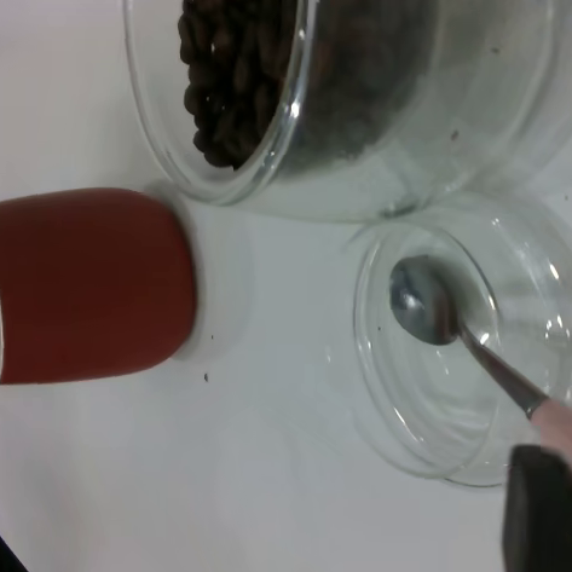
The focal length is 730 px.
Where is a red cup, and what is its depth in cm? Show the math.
Location: (79, 277)
Opposite edges: (66, 191), (90, 377)
Span in the image = sqrt((90 - 66)**2 + (377 - 191)**2) = 188 px
True span ~ 8.7 cm
Distance from the camera = focal length * true span / span in the image = 730 * 8.7 / 188 = 33.8 cm
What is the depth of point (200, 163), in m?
0.188
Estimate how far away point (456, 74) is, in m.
0.187
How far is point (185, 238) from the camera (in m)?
0.369
